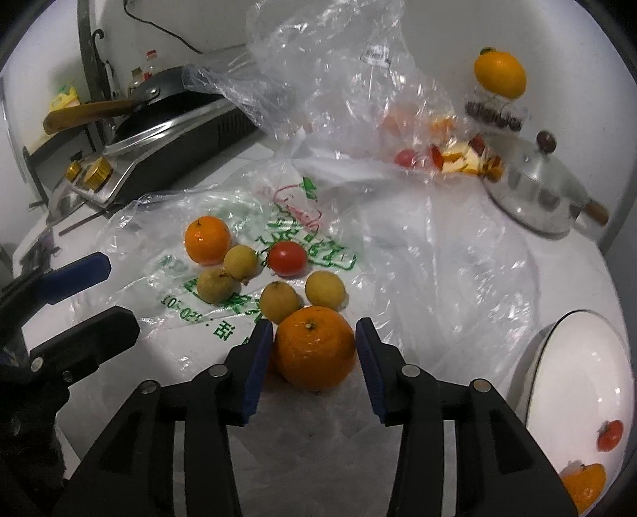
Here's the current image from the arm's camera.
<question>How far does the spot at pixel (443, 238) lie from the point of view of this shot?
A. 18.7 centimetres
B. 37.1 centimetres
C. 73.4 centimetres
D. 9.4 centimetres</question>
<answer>A</answer>
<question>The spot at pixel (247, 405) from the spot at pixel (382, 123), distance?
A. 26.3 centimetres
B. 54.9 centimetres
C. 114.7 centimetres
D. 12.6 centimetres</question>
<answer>A</answer>
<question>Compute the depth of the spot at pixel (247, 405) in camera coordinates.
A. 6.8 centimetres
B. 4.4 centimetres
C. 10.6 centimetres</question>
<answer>A</answer>
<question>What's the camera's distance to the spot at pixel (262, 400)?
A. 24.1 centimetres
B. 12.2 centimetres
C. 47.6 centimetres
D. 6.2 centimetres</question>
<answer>B</answer>
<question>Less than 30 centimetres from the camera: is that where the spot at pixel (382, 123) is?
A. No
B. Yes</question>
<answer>B</answer>
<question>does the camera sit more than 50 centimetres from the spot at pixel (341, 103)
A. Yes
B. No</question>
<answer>B</answer>
